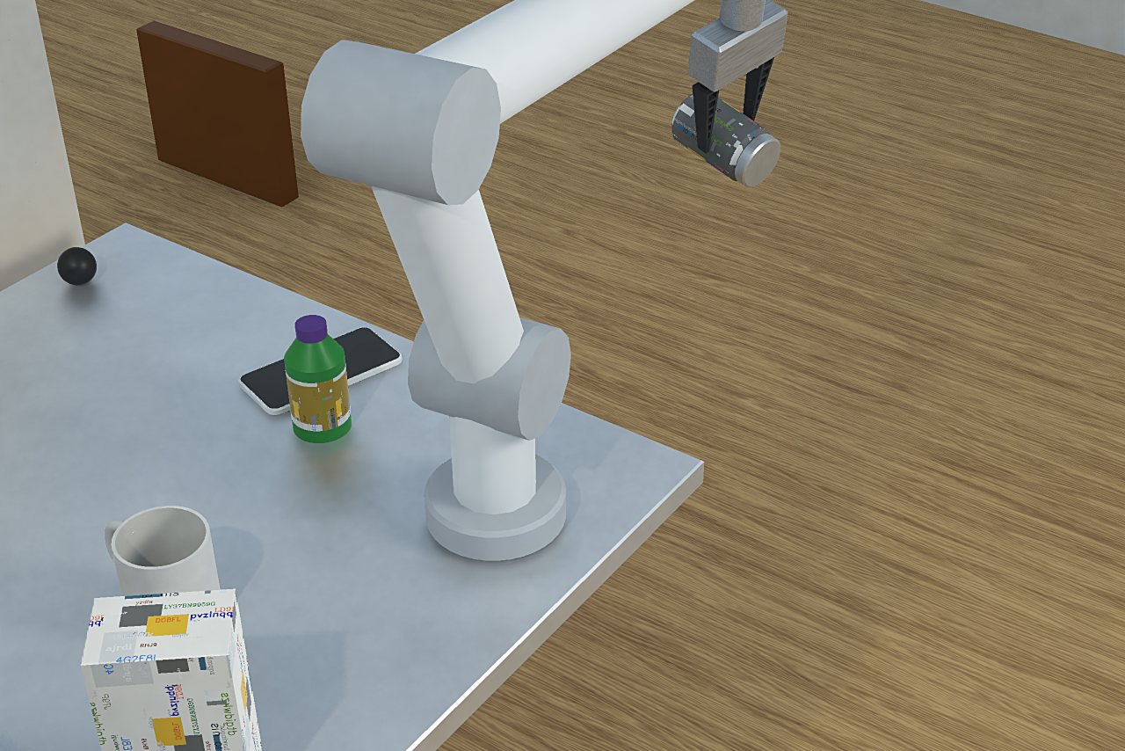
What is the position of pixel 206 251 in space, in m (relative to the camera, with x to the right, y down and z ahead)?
(-0.796, -0.276, 3.641)

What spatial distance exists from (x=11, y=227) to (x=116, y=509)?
1.889 ft

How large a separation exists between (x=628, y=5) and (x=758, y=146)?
45.4 centimetres

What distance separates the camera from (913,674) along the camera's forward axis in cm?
257.4

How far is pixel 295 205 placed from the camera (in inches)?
150.01

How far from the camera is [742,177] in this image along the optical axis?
5.846 feet

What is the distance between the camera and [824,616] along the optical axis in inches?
105.58

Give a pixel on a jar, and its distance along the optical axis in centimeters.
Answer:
[729,142], 177.9 centimeters

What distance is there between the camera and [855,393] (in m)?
3.187

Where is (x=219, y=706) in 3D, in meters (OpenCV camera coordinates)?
(-0.243, 0.235, 1.156)

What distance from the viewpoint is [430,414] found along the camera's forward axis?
1.636 m

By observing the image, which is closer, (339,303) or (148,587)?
(148,587)

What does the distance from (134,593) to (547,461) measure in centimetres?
39.4

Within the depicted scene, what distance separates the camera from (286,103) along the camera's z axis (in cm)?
369.2

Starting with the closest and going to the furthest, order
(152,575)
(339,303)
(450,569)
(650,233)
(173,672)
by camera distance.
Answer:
1. (173,672)
2. (152,575)
3. (450,569)
4. (339,303)
5. (650,233)

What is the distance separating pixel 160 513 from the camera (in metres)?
1.380

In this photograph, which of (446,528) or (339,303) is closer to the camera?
(446,528)

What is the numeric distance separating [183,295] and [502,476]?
56.6 centimetres
